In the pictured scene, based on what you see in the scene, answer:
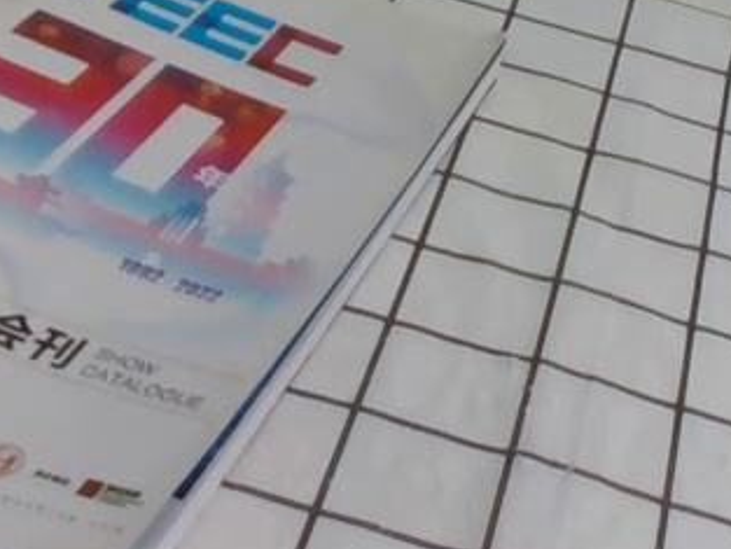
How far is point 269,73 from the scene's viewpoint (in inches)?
20.58

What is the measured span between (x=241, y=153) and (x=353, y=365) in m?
0.096

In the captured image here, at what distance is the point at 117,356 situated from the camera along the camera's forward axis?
412mm

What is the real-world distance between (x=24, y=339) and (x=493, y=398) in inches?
5.40

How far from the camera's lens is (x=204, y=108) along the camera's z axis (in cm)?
50.1

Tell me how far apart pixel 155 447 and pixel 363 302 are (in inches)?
3.63

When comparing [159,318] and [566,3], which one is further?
[566,3]

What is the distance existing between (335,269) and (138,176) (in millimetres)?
73

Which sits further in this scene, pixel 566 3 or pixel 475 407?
pixel 566 3

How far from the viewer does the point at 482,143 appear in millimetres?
521

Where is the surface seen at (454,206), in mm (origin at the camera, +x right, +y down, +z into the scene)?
(31, -24, 493)

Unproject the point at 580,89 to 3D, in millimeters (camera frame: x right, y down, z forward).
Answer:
(85, -73, 556)

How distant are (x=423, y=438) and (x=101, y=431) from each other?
0.091 metres

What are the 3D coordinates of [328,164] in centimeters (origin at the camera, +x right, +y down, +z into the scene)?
(-1.3, -3.8, 48.9)

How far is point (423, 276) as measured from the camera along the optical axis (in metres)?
0.465

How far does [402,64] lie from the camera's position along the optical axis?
540mm

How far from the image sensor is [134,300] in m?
0.429

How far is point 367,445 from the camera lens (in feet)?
1.345

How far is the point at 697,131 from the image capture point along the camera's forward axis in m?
0.548
